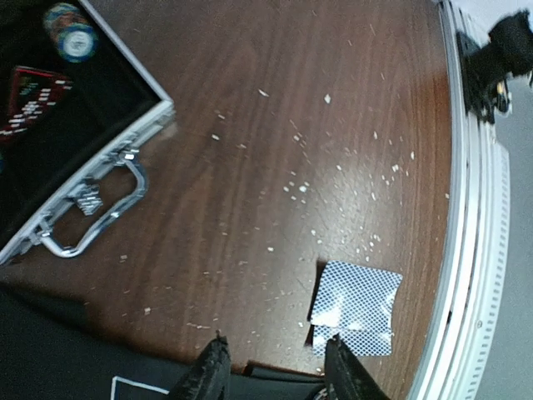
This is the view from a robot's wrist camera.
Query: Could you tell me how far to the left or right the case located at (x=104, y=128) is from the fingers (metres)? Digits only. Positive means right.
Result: -0.145
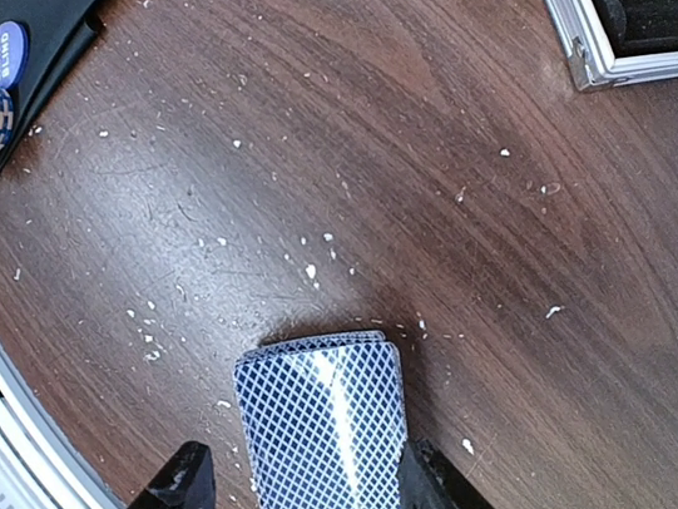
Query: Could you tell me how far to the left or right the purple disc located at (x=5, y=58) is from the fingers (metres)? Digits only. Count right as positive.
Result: -0.177
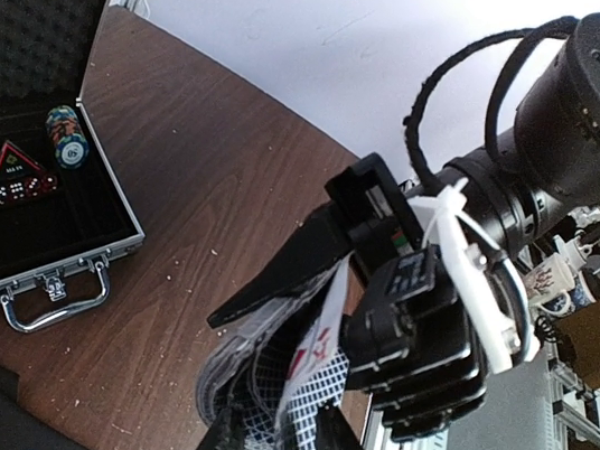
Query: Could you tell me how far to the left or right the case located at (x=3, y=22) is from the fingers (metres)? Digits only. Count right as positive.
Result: -0.265
